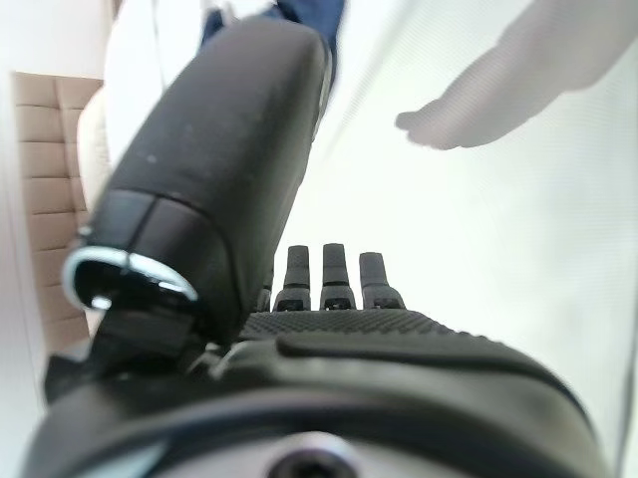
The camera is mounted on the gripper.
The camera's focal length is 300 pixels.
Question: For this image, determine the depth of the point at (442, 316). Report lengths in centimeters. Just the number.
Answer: 33.1

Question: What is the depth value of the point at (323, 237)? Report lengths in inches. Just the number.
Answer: 16.5

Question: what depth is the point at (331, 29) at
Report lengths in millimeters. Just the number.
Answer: 359

